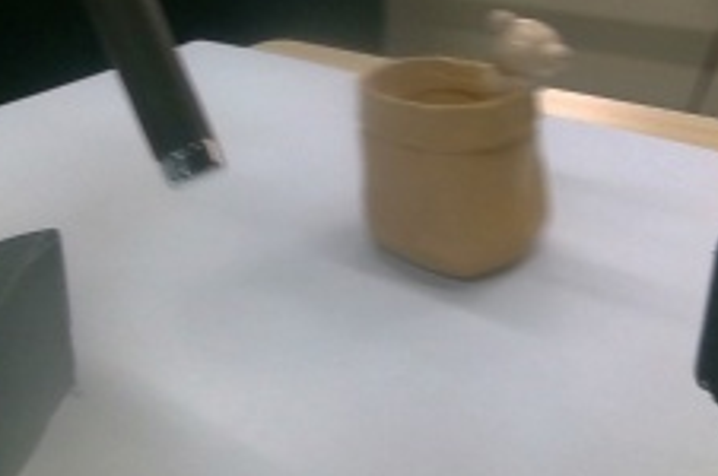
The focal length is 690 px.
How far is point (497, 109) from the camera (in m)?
0.266
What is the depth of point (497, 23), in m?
0.276
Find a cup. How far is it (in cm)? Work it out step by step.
Location: (452, 172)
Opposite edges: (367, 173), (541, 162)
Span in pixels = √((541 − 367)² + (173 − 162)²) = 174 px
True span ≈ 7.4 cm
Depth = focal length × true span ÷ span in pixels = 690 × 7.4 ÷ 174 = 29.3 cm
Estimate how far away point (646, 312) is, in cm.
26.9
